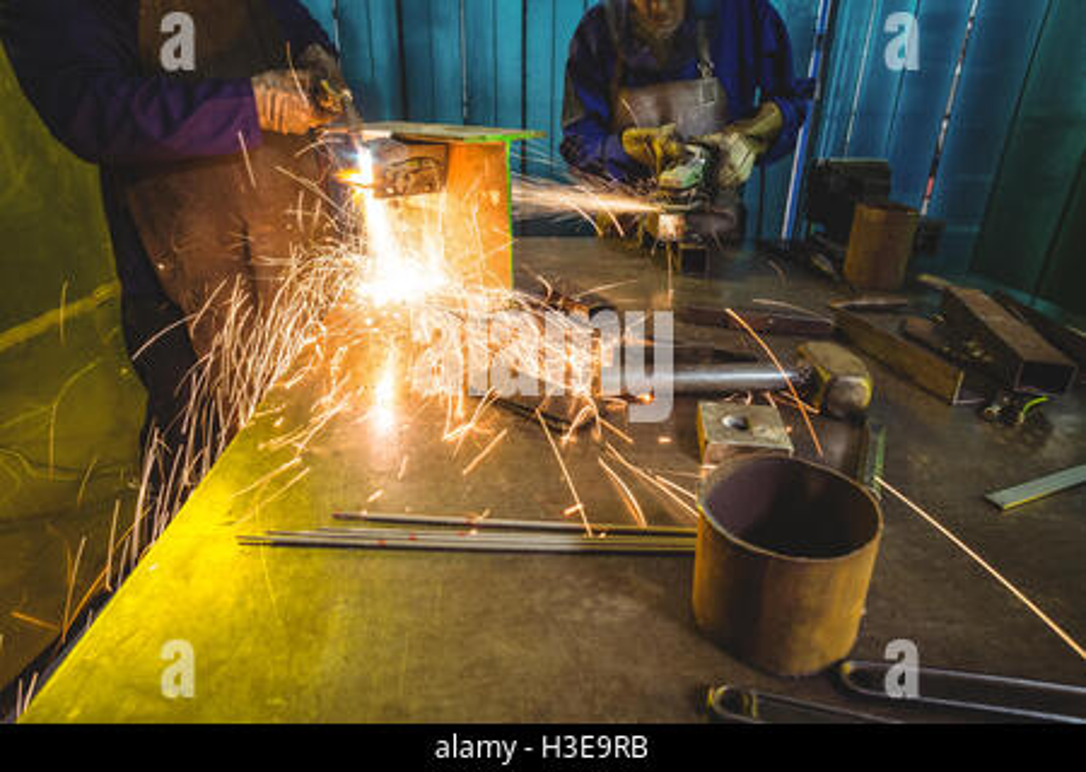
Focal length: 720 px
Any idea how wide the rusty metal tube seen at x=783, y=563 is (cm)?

12.5 centimeters

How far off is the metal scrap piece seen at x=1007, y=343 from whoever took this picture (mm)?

810 millimeters

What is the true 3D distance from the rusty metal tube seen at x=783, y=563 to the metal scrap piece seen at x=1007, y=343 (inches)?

21.0 inches

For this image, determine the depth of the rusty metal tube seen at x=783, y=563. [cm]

46.3 centimeters

